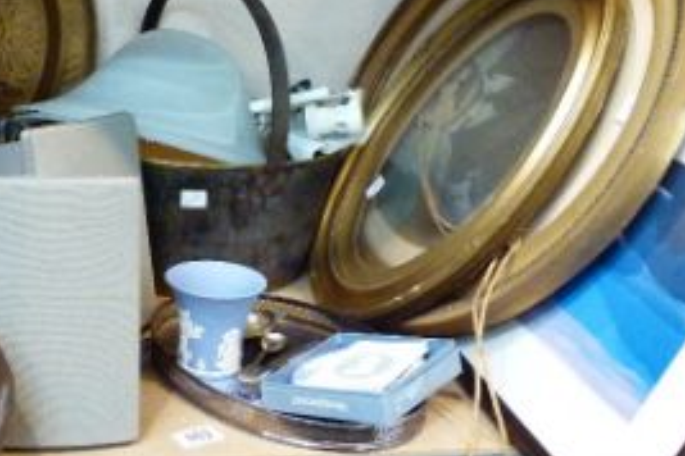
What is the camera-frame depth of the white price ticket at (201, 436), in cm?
81.8
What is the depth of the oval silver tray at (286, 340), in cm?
82.1
